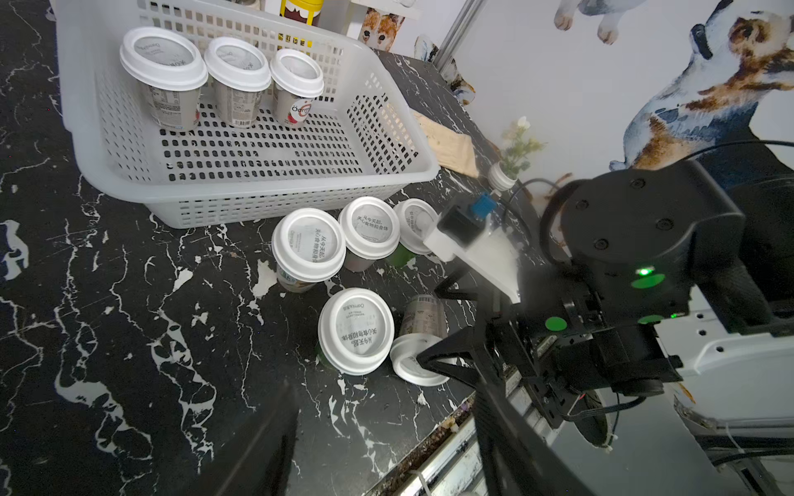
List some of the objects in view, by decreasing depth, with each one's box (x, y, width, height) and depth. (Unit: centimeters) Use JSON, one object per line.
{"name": "beige cloth", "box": [412, 110, 67, 68], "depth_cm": 61.8}
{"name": "white flower vase", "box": [488, 162, 28, 30], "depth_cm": 60.8}
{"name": "white plastic basket", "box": [56, 0, 382, 228], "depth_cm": 46.5}
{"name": "white lidded paper cup", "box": [387, 198, 51, 70], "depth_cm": 36.2}
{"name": "white lidded paper cup", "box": [270, 48, 54, 80], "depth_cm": 35.3}
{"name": "white lidded paper cup", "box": [339, 197, 61, 75], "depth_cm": 32.0}
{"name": "white lidded paper cup", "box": [390, 294, 59, 92], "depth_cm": 31.3}
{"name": "white lidded paper cup", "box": [204, 37, 68, 91], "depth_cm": 31.2}
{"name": "white lidded paper cup", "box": [120, 27, 88, 105], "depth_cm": 27.3}
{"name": "white lidded paper cup", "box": [272, 208, 74, 85], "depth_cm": 27.2}
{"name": "white lidded paper cup", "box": [318, 288, 77, 87], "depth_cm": 25.4}

